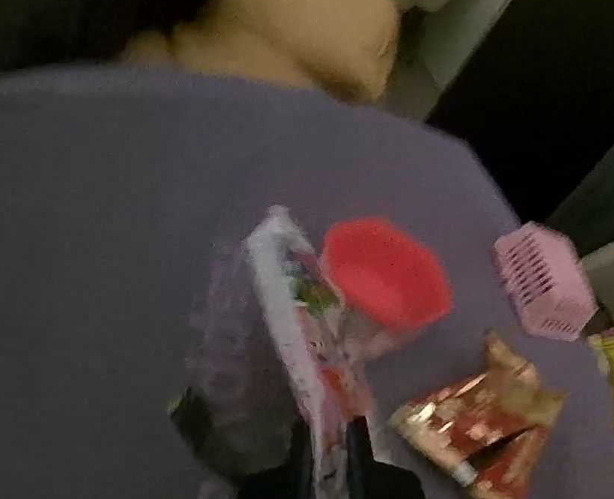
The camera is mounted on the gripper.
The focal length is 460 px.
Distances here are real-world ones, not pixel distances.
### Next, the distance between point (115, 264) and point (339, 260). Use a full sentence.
The distance separating point (115, 264) and point (339, 260) is roughly 10.8 cm.

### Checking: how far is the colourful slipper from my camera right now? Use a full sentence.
This image doesn't seem to have a colourful slipper in it.

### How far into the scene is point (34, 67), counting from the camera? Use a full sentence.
The camera is separated from point (34, 67) by 29.6 cm.

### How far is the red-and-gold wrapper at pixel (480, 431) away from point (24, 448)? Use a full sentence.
The red-and-gold wrapper at pixel (480, 431) and point (24, 448) sit about 19.1 cm from each other.

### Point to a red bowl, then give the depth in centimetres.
(390, 281), 24.5 cm

